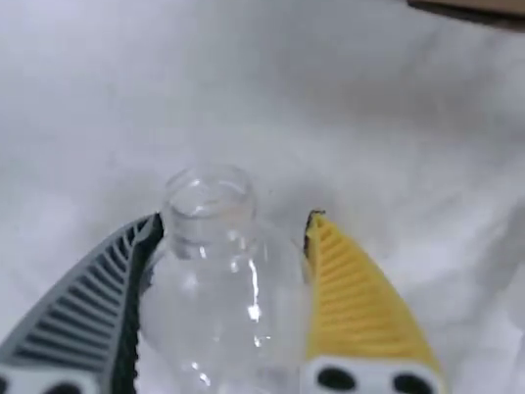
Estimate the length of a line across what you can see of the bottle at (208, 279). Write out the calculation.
True size: about 5.0 cm
Opposite edges: (142, 279), (310, 279)
Apparent size = 310 - 142 = 168 px
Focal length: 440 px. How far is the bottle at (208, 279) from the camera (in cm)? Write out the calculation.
Distance = focal length * true size / apparent size = 440 * 5.0 / 168 = 13.1 cm
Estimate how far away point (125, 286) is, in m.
0.120
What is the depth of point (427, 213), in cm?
14.6
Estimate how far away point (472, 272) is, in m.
0.154
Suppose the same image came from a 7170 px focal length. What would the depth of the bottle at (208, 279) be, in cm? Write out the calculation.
Distance = focal length * true size / apparent size = 7170 * 5.0 / 168 = 213.4 cm
